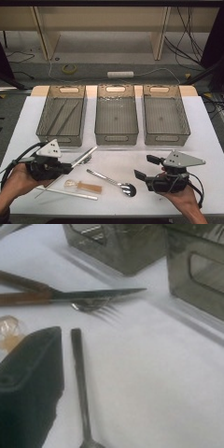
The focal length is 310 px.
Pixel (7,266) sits 42.9 cm from the camera.
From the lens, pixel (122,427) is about 21.6 cm away.
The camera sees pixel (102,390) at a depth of 24.3 cm.
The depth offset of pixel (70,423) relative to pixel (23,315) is -11.2 cm.
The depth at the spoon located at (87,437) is 20.5 cm.
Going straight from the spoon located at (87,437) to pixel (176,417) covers 6.3 cm.
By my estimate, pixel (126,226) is 31.7 cm from the camera.
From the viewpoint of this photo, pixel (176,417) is 21.3 cm away.
